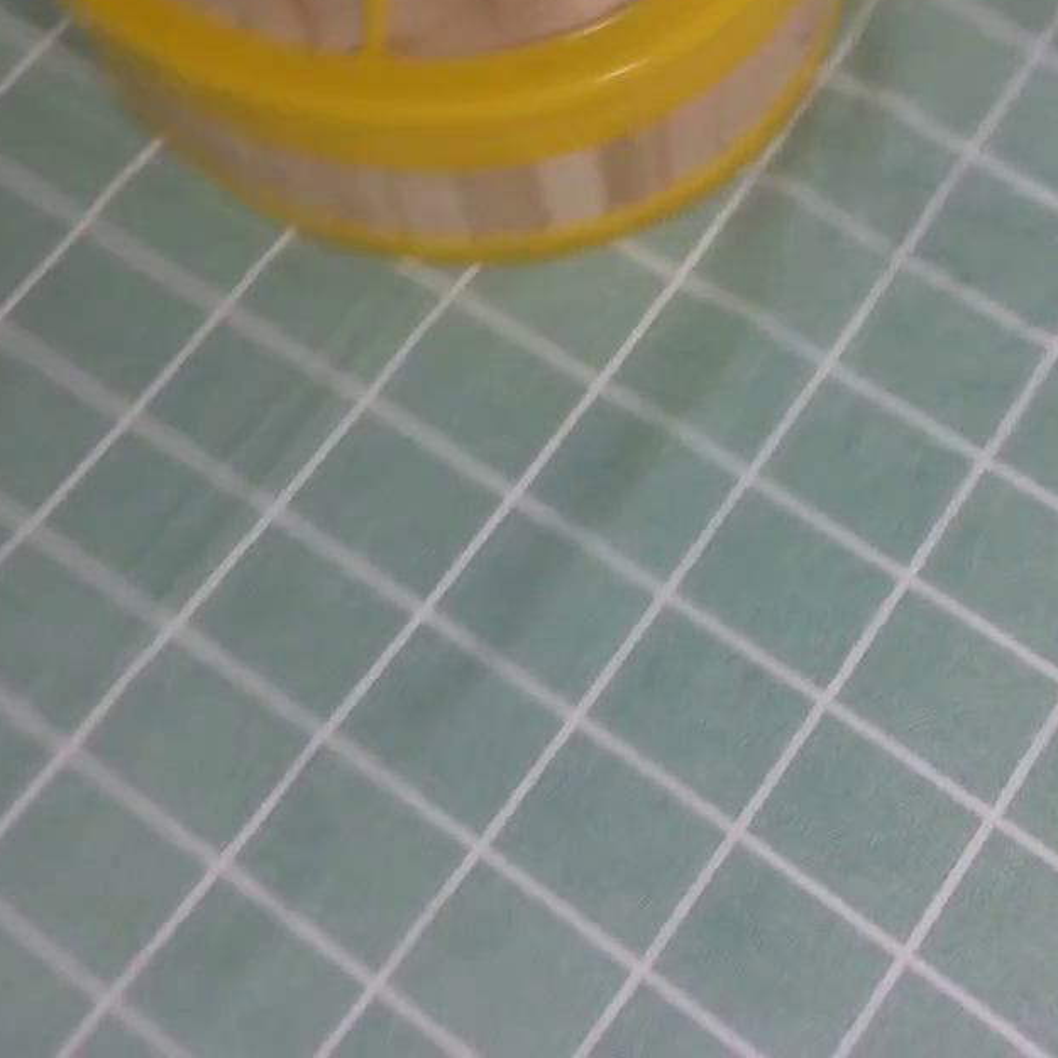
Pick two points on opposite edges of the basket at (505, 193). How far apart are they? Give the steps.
True size ≈ 19.1 cm
Edge pixels: (100, 52), (826, 52)
Size in the image = 826 - 100 = 726 px
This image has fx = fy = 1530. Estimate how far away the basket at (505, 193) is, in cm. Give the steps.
Depth = focal length × true size / size in the image = 1530 × 19.1 / 726 = 40.3 cm
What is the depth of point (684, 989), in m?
0.365
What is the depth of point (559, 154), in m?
0.381
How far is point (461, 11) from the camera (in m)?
0.360
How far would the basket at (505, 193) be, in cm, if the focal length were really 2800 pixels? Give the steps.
Depth = focal length × true size / size in the image = 2800 × 19.1 / 726 = 73.7 cm
